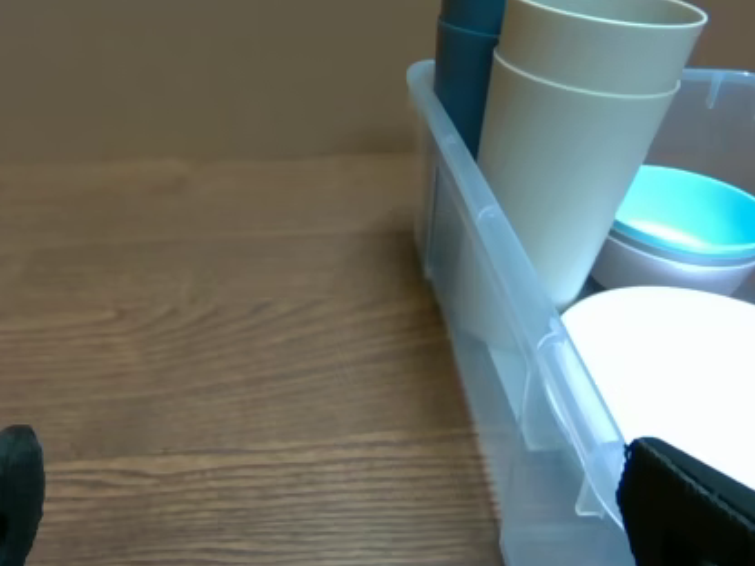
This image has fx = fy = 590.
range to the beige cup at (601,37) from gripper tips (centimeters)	22.8
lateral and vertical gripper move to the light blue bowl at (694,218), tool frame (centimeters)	25.9 right, then 9.4 down
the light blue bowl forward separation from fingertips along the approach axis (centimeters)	31.9
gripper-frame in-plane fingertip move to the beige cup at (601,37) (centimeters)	11.3 right, then 4.3 up
